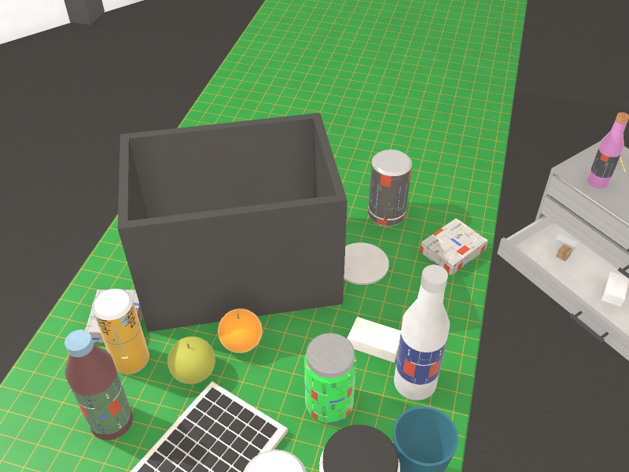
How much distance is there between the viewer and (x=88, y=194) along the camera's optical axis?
2.572 meters

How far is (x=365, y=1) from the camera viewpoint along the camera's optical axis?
1760mm

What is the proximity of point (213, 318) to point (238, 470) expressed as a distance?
250 millimetres

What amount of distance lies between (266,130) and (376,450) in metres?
0.512

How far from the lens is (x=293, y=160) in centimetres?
109.8

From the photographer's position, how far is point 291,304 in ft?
3.462

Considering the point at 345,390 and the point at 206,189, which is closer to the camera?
the point at 345,390

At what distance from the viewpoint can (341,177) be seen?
1287 mm

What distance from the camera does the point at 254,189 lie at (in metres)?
1.128

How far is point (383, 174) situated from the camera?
1.113m

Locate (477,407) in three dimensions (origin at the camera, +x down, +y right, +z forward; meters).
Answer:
(0.482, 0.460, 1.949)

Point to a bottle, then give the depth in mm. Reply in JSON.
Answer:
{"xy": [423, 337], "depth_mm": 859}

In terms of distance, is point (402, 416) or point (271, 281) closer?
point (402, 416)

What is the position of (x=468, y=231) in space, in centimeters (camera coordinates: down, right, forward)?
(-0.7, 25.7, 115.2)

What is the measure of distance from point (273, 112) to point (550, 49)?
2293 millimetres

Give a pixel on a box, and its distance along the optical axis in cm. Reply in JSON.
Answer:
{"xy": [375, 339], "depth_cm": 100.2}

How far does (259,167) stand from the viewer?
1.096m

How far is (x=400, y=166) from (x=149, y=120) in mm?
1989

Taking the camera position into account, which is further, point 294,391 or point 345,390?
point 294,391
